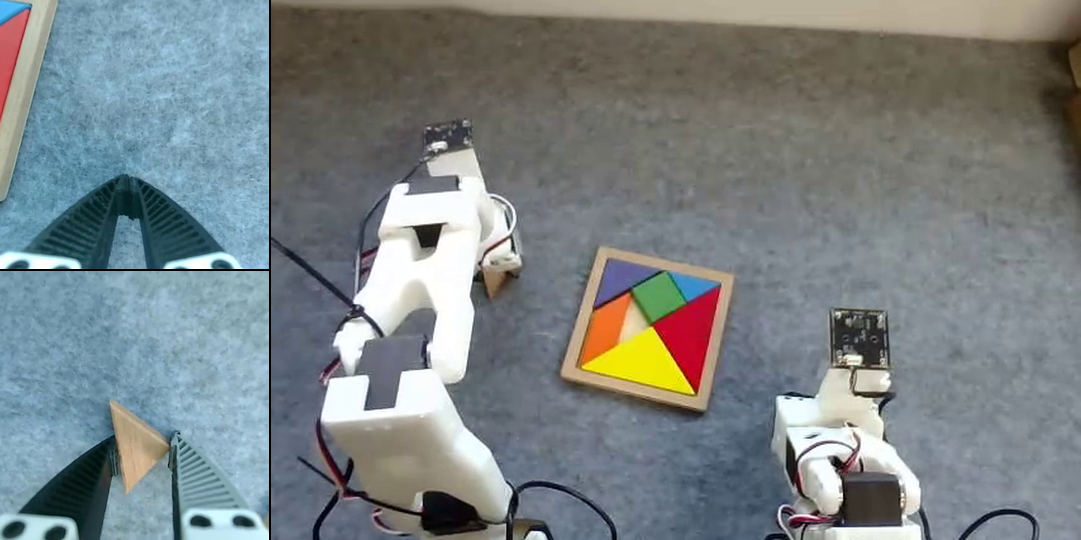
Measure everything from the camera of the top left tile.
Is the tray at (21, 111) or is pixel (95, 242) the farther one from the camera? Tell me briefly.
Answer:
For the tray at (21, 111) versus pixel (95, 242), the deeper object is the tray at (21, 111).
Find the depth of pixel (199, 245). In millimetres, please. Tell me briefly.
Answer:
The distance from the camera to pixel (199, 245) is 83 millimetres.
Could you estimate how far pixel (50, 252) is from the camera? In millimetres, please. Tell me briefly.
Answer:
Along the camera's viewing axis, pixel (50, 252) is 80 millimetres out.
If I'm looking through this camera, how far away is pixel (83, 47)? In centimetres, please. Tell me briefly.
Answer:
Pixel (83, 47) lies at roughly 14.8 centimetres from the camera.
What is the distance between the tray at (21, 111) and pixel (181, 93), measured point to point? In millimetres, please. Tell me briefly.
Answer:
The tray at (21, 111) and pixel (181, 93) sit about 88 millimetres from each other.
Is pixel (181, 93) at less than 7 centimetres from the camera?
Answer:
nope
